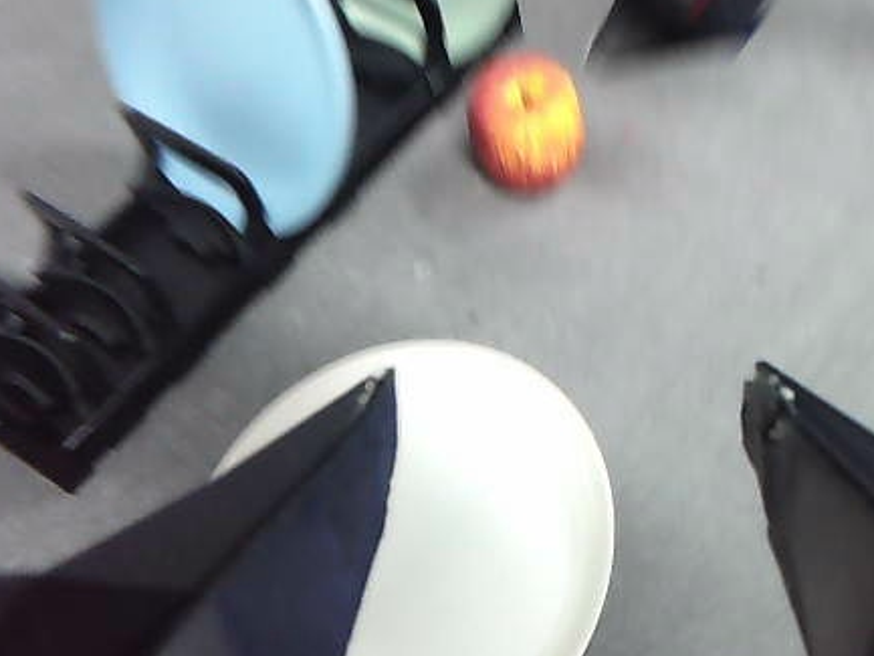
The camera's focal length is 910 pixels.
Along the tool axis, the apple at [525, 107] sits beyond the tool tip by 41 cm.
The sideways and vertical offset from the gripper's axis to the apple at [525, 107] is 3 cm left and 6 cm down.
